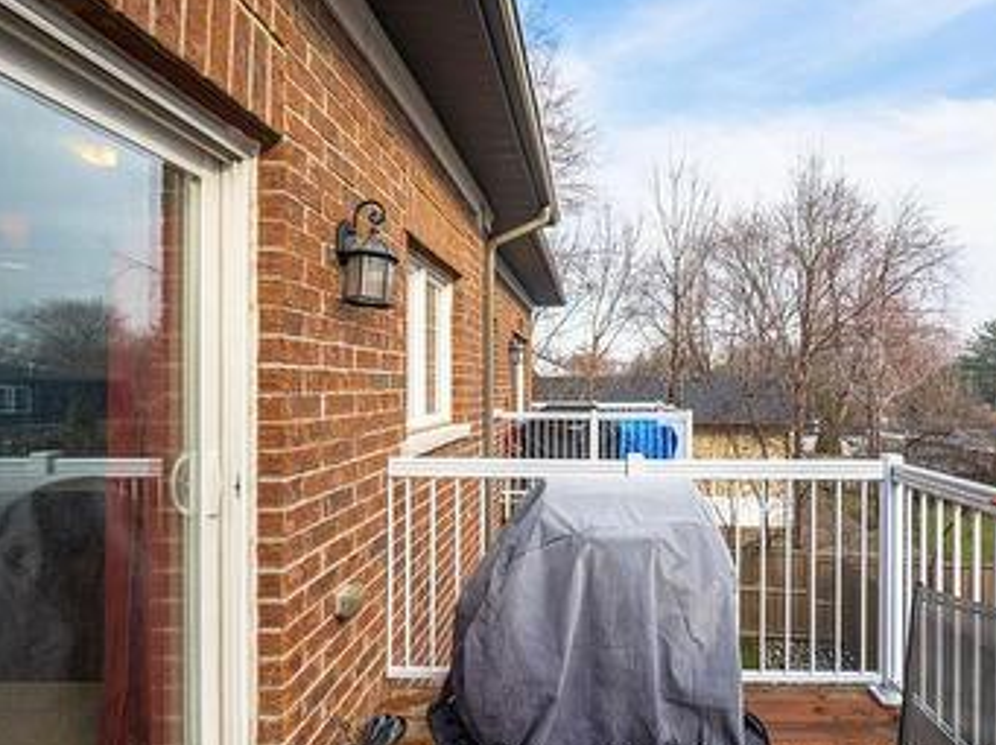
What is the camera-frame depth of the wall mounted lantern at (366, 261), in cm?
238.1
